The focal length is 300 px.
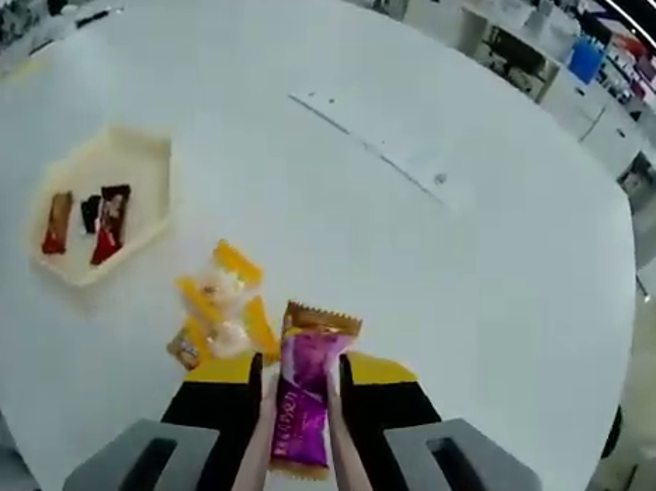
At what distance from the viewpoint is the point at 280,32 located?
1.804 ft

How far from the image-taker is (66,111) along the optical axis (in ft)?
1.121

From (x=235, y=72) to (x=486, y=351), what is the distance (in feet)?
1.810

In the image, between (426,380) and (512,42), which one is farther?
(512,42)

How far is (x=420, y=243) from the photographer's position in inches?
12.49

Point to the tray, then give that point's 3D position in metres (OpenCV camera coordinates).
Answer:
(146,188), at (-0.203, -0.062, 0.286)

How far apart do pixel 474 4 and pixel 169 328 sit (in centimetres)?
252.6

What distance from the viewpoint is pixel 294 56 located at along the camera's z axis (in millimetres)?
489

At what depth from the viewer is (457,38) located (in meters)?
1.700

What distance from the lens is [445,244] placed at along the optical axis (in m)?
0.322

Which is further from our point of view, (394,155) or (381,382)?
(394,155)

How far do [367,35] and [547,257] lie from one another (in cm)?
63.6

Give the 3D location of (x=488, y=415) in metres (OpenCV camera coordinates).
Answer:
(0.163, 0.172, 0.231)

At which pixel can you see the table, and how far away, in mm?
(448,237), 327 mm

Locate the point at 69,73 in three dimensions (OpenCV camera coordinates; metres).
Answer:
(-0.598, -0.395, 0.406)

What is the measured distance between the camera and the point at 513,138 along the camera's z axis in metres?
0.475

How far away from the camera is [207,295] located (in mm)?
235

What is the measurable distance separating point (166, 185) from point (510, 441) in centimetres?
46.6

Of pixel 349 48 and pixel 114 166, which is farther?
pixel 349 48
